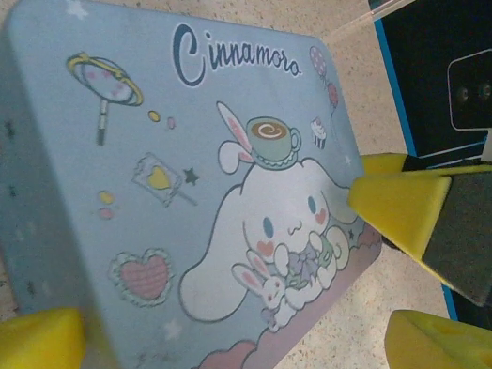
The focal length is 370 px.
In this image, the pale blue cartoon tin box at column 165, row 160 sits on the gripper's left.
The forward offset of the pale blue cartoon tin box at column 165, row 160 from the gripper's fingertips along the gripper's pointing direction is 0.03 m.
